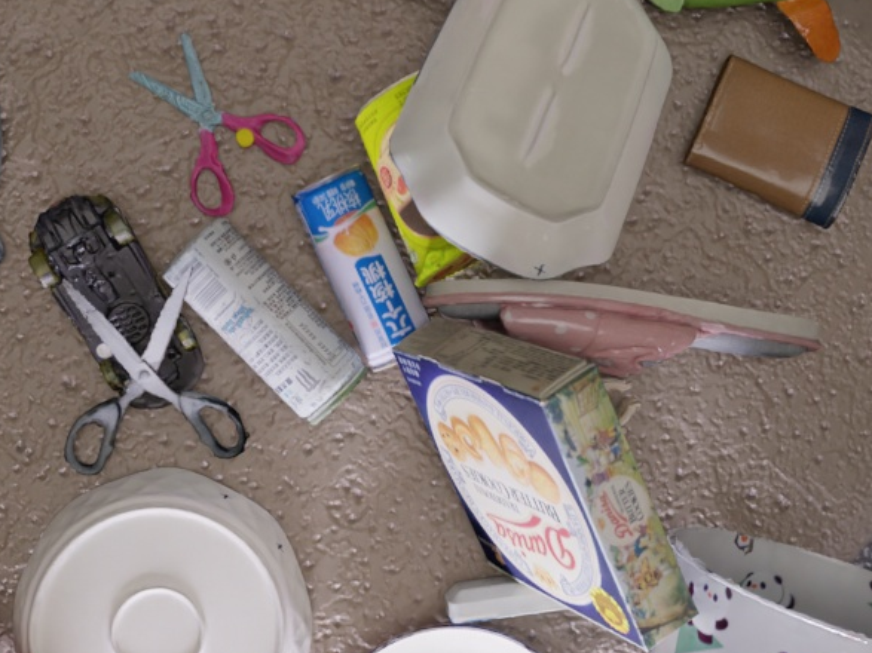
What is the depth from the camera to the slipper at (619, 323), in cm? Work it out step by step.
Edges: (423, 303), (815, 350)
Actual size parallel to the image plane ~ 26.4 cm
Size in pixels = sqrt((815 - 423)**2 + (350 - 303)**2) = 395 px
Focal length ~ 1360 px
Depth = focal length * actual size / size in pixels = 1360 * 26.4 / 395 = 90.9 cm
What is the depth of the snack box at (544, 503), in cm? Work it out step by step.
Edges: (479, 326), (622, 638)
Actual size parallel to the image plane ~ 21.4 cm
Size in pixels = sqrt((622 - 479)**2 + (638 - 326)**2) = 343 px
Depth = focal length * actual size / size in pixels = 1360 * 21.4 / 343 = 84.9 cm
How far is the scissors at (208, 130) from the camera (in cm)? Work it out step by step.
Edges: (131, 72), (234, 207)
Actual size parallel to the image plane ~ 11.8 cm
Size in pixels = sqrt((234 - 131)**2 + (207 - 72)**2) = 170 px
Depth = focal length * actual size / size in pixels = 1360 * 11.8 / 170 = 94.4 cm
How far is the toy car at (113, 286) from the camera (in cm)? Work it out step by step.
Edges: (55, 202), (180, 391)
Actual size parallel to the image plane ~ 15.4 cm
Size in pixels = sqrt((180 - 55)**2 + (391 - 202)**2) = 227 px
Depth = focal length * actual size / size in pixels = 1360 * 15.4 / 227 = 92.3 cm
